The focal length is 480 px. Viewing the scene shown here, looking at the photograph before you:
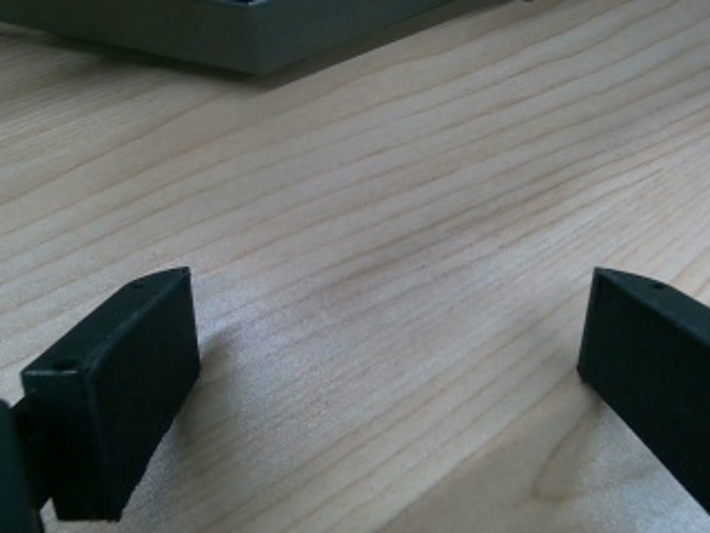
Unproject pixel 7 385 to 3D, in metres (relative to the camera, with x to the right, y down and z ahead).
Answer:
(-0.095, 0.032, 0.127)

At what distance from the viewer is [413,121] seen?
0.188 meters

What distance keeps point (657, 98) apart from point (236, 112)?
17.1cm

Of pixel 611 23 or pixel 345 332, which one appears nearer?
pixel 345 332

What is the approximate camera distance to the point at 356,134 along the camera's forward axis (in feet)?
0.602

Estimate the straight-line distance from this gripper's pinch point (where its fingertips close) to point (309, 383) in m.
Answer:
0.035

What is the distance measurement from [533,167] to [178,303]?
0.136 meters

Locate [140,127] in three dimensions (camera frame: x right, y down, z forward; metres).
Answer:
(-0.083, -0.054, 0.183)

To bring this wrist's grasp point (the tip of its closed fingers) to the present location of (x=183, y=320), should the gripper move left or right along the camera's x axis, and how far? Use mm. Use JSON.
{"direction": "left", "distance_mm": 41}

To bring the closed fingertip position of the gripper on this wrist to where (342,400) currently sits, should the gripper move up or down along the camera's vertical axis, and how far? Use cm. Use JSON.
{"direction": "down", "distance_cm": 2.8}

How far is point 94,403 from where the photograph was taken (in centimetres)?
6.5

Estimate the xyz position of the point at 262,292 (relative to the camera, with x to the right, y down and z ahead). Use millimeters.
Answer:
(-28, 8, 145)

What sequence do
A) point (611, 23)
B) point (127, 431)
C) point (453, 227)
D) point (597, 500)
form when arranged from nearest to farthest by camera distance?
point (127, 431) < point (597, 500) < point (453, 227) < point (611, 23)

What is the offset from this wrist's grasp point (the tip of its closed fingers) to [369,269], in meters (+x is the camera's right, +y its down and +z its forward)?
(-0.002, -0.007, 0.037)

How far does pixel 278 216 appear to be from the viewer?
16.1cm

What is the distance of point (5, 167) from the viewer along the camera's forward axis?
17.0 cm

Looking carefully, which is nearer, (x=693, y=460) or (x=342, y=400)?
(x=693, y=460)

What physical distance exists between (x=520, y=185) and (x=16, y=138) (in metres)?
0.188

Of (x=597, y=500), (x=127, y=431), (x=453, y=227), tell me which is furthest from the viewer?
(x=453, y=227)

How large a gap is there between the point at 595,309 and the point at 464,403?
44mm

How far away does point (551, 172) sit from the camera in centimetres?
17.5

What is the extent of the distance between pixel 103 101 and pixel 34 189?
0.049 m

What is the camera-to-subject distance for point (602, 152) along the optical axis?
0.595 ft

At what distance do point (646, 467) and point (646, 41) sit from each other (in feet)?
0.641

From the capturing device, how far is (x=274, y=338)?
13.7 centimetres

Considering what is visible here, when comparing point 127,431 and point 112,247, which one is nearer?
point 127,431

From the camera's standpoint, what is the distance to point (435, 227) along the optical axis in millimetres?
160
